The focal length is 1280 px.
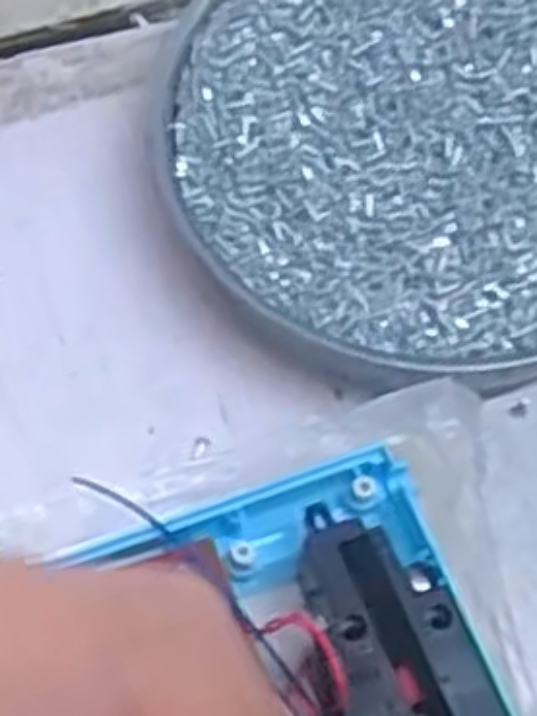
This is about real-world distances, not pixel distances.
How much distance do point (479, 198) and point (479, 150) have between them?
0.047 feet

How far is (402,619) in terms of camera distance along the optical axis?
0.24 m

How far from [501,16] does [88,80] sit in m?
0.11

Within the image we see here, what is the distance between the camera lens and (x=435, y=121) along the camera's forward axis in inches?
13.25

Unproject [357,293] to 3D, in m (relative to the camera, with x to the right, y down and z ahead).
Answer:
(0.022, -0.015, 0.315)

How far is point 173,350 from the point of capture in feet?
1.05

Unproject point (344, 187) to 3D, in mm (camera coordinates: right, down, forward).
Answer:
(19, -43, 330)

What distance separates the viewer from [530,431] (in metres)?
0.31

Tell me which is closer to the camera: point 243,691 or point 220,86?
point 243,691

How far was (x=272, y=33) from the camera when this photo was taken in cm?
34.4

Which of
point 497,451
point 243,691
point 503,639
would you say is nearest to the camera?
point 243,691

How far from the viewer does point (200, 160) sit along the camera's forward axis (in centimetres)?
32.9

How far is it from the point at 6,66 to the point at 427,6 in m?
0.12

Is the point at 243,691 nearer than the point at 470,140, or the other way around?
the point at 243,691

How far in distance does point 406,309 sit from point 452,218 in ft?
0.10

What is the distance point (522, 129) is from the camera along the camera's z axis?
33.5cm

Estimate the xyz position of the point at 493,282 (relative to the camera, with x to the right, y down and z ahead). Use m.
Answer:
(0.055, -0.018, 0.316)

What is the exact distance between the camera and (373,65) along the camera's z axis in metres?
0.34

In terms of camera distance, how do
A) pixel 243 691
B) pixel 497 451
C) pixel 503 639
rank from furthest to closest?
1. pixel 497 451
2. pixel 503 639
3. pixel 243 691

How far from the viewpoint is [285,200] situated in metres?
0.33

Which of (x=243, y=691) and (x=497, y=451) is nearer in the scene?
(x=243, y=691)

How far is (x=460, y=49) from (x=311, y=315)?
87 millimetres

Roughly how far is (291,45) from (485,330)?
0.311ft
